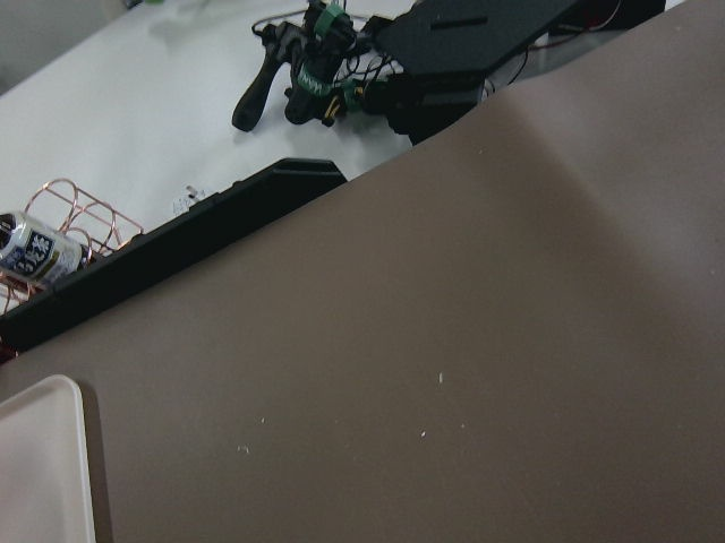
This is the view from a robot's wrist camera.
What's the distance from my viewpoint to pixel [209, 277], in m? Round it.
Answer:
0.50 m.
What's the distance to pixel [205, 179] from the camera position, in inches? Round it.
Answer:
Approximately 28 in.
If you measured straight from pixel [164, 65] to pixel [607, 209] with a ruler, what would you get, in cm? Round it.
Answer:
I'd say 74 cm.
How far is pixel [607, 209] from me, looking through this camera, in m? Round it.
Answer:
0.38 m, roughly.
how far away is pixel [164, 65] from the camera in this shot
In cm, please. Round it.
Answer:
84 cm from the camera.
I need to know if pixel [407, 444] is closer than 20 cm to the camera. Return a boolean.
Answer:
false
